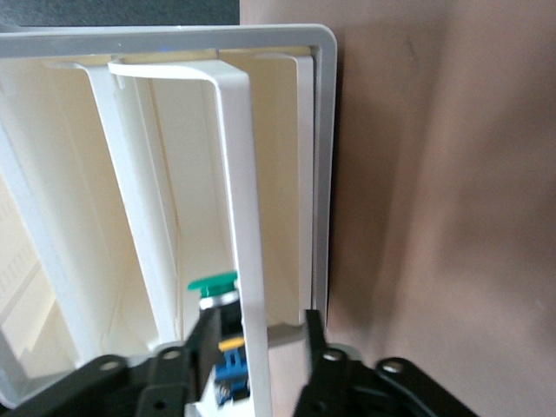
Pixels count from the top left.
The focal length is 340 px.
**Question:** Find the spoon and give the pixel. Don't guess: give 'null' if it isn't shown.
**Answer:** null

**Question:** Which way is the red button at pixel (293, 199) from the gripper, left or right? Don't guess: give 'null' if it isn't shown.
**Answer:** null

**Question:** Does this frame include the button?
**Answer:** yep

